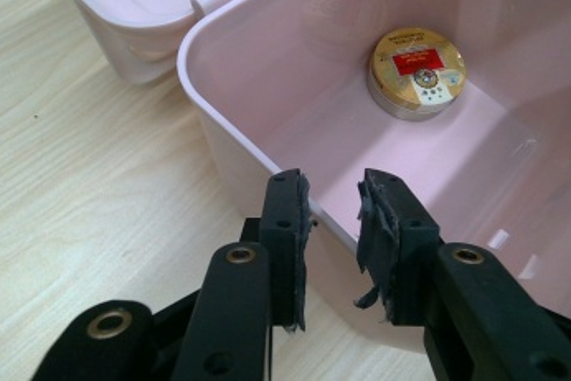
For the round tin, the width is 6.8 cm.
The round tin is at a depth of 25.7 cm.
From the lens, the glossy pink plastic box seen at (x=523, y=167) is about 26.4 cm away.
